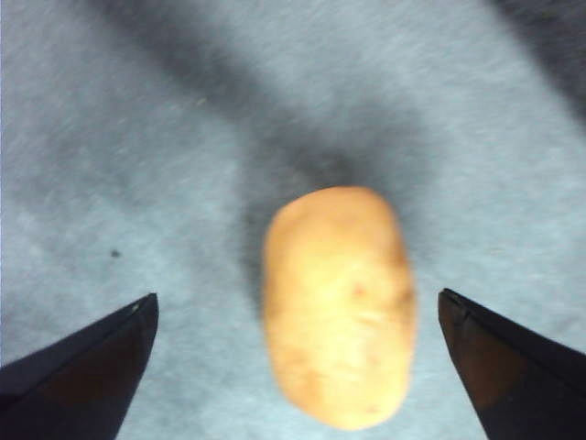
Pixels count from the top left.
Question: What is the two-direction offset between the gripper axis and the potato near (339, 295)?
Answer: 1.3 cm right and 0.1 cm up

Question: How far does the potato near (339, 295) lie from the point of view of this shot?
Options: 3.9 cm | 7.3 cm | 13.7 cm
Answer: 13.7 cm

